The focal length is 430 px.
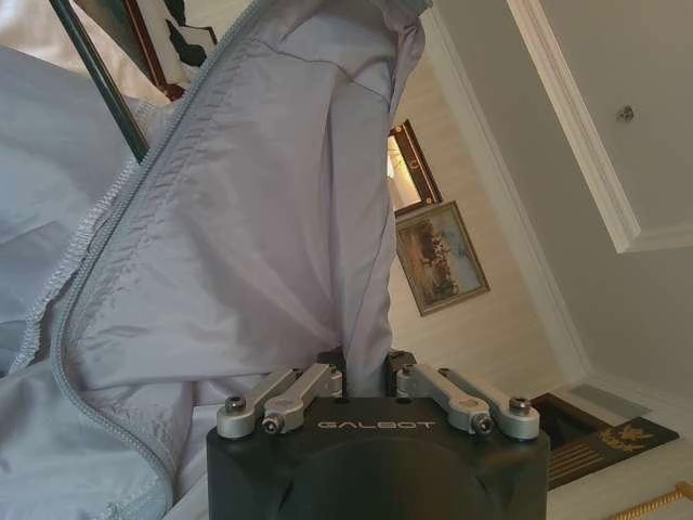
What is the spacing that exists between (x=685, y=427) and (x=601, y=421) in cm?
46.5

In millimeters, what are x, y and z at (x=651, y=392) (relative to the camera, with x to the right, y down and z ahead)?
(2061, 865, 2784)

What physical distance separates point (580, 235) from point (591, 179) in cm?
47.1

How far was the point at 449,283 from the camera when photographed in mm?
3570

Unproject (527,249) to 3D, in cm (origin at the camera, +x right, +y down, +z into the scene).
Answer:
(158.7, -11.0, 358.7)

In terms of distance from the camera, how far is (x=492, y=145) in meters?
3.610

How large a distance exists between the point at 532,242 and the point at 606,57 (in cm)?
162.2

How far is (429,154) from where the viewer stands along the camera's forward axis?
3.635m

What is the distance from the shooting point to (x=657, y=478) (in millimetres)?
2068

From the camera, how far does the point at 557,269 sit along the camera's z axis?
3.419 meters

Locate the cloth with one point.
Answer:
(362, 325)

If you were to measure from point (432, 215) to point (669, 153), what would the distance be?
1735mm

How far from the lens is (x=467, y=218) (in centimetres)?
360.5

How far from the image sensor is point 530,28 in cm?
263.9

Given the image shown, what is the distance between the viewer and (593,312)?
3128 millimetres

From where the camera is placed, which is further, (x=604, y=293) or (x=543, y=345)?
(x=543, y=345)

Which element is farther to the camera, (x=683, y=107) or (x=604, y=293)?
(x=604, y=293)

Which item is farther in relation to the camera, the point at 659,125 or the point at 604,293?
the point at 604,293
